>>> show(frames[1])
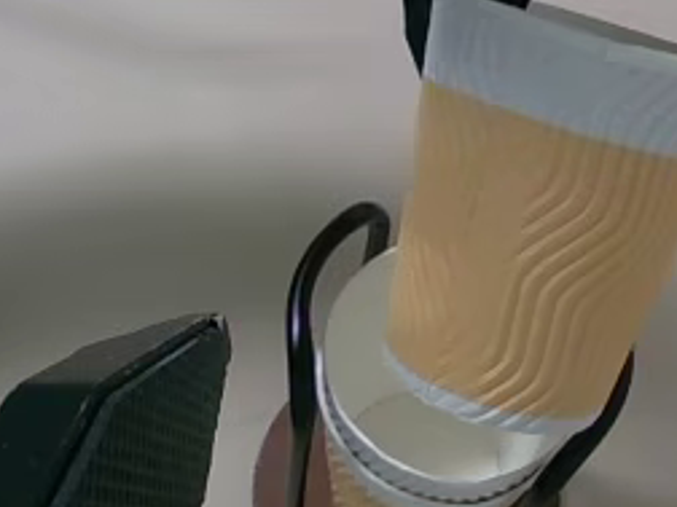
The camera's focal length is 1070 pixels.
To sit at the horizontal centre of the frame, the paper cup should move left.
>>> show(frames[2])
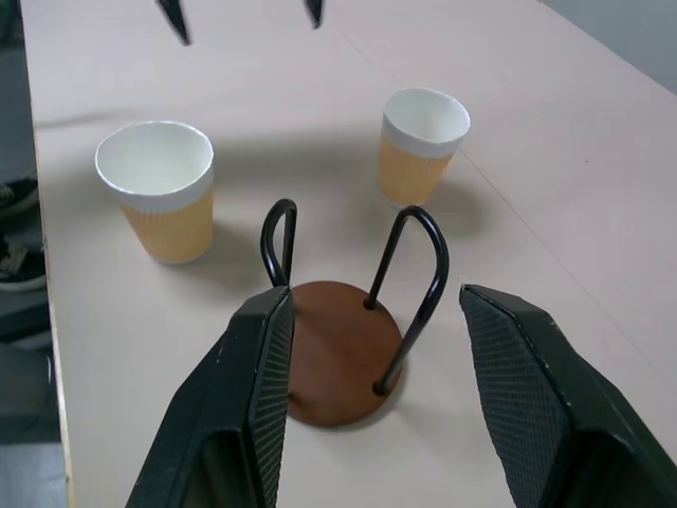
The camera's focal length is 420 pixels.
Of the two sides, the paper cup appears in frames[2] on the left.
